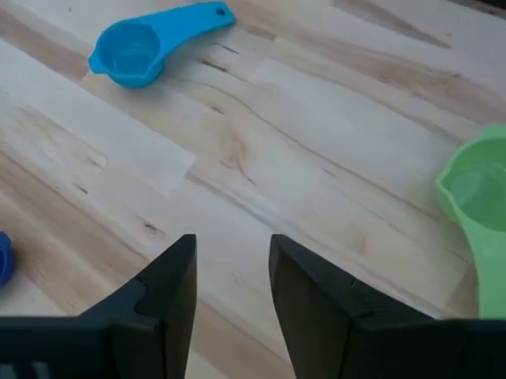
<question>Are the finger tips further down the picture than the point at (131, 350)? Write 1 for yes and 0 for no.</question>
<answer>0.</answer>
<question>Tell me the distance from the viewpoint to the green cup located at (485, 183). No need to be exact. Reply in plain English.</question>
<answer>About 24 centimeters from the camera.</answer>
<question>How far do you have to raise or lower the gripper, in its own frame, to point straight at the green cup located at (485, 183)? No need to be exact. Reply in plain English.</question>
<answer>Shift 2 centimeters down.</answer>
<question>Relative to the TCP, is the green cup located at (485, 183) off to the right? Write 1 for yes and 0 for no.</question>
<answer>1</answer>
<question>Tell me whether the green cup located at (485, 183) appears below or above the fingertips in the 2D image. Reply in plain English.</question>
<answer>The green cup located at (485, 183) appears above the fingertips in the 2D image.</answer>
